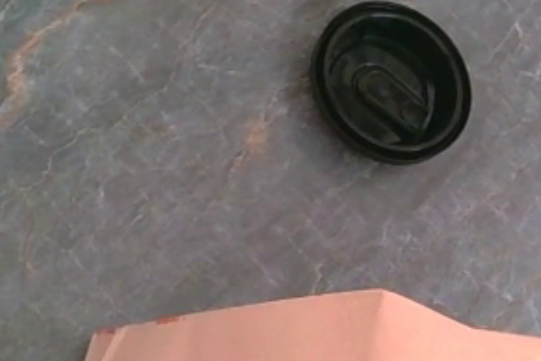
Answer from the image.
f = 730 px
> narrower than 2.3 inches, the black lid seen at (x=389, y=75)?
no
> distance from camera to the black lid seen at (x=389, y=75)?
40.5 centimeters from the camera.
